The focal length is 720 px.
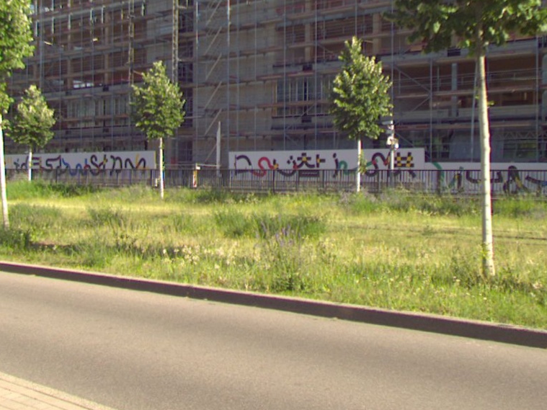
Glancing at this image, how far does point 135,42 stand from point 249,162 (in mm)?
18713

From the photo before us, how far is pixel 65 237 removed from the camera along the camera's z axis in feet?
51.1

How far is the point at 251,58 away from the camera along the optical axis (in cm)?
5452

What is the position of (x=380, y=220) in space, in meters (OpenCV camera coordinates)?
(3.12, 0.43, 21.69)

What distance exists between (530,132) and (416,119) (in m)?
7.07

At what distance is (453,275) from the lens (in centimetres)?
965

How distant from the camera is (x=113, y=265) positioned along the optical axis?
1021cm

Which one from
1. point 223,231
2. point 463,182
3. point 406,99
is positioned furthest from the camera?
point 406,99

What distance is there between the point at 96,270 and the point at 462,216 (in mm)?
16158

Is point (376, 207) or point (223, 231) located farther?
point (376, 207)

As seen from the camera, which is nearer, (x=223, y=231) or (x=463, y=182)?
(x=223, y=231)

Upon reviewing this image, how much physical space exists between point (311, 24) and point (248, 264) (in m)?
43.3

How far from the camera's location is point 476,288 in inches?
340

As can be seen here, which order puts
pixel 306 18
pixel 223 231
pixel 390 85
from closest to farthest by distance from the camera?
1. pixel 223 231
2. pixel 390 85
3. pixel 306 18

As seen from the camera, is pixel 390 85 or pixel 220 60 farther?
pixel 220 60

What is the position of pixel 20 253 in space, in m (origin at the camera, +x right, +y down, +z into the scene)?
(-4.21, 0.80, 11.69)

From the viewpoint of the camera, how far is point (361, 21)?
1986 inches

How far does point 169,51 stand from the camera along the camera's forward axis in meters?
59.4

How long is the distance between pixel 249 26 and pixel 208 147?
10.2 m

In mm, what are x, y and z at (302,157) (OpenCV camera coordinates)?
(1892, -3124, 48661)

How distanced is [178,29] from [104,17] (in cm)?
883

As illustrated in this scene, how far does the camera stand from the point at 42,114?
38229mm

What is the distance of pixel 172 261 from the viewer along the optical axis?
36.0 feet
